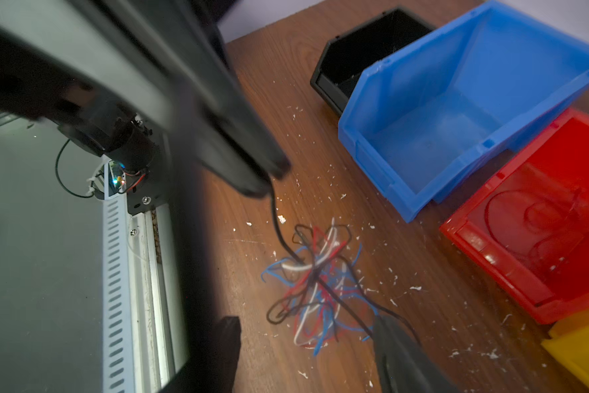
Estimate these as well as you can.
Q1. How far must the arm move sideways so the gripper is aligned with the blue bin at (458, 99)? Report lengths in millimeters. Use a full sentence.
A1. The left/right gap between the gripper fingers and the blue bin measures 261 mm right.

Q2. Given the wrist camera frame, should the end effector be moved up or down to point directly at the blue bin? Use a full sentence.
A2. From the wrist cam's viewpoint, getting the tool on the blue bin means going up.

Q3. Moving forward 780 mm along where it's aimed, does the hand stay short of the blue bin?
A3. No

